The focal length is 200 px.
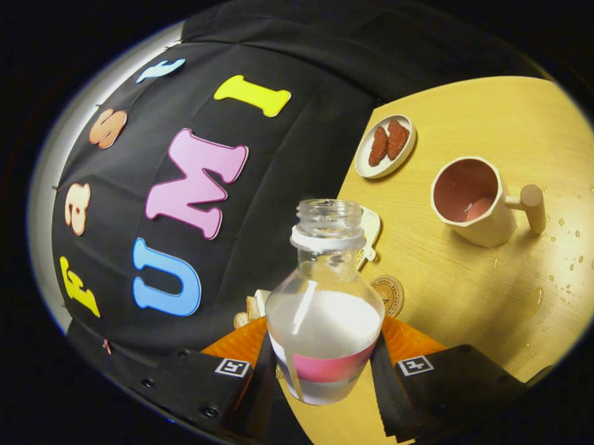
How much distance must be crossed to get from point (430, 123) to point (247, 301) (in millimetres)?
641

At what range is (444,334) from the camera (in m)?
0.176

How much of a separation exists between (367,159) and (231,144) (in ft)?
1.458

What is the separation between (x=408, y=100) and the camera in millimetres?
448

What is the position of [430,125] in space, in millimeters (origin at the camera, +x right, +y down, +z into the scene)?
(295, -268, 341)

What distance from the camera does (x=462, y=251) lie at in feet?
0.685

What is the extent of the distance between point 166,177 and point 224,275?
43.8 cm

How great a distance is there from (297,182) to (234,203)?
230mm

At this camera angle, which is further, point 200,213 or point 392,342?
point 200,213

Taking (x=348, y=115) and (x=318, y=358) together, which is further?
(x=348, y=115)

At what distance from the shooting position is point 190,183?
0.595 metres

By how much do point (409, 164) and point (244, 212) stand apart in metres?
0.510

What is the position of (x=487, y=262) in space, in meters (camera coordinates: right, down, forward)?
(0.236, 0.057, 0.164)

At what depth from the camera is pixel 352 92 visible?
0.712 m

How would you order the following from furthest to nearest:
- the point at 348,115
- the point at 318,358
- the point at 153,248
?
the point at 348,115 → the point at 153,248 → the point at 318,358

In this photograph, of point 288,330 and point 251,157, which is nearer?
point 288,330

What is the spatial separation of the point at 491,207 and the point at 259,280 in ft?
2.266

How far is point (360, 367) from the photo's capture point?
87mm

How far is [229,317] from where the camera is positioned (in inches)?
26.00

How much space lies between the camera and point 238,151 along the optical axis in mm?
626

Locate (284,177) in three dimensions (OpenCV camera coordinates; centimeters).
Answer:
(-4.6, -17.5, 67.5)

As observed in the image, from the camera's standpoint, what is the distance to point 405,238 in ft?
1.070

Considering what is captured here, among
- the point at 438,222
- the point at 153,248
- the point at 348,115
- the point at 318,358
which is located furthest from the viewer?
the point at 348,115
